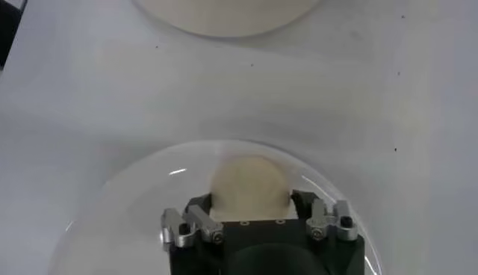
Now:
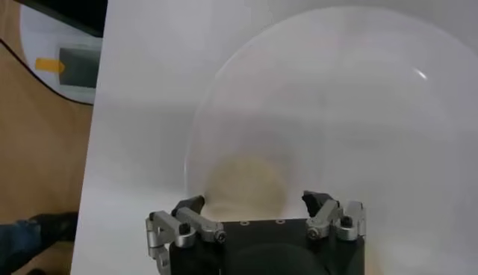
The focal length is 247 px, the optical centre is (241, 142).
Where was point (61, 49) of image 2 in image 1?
out of view
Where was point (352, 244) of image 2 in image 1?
on the gripper
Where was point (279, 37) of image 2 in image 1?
[161, 157]
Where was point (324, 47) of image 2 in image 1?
[207, 168]
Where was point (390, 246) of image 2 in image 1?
out of view
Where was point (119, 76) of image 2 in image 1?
out of view
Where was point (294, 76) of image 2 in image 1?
[176, 195]
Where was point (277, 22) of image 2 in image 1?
[167, 135]
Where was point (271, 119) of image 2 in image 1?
[148, 239]
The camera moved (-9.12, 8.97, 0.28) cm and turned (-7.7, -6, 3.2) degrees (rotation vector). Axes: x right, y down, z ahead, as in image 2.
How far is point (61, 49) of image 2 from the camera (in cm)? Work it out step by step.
In image 1: out of view, so can't triangulate
Depth ~ 78.9 cm
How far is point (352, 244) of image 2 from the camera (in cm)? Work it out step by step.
In image 1: it moves with the camera, so can't triangulate
Depth ~ 14.2 cm
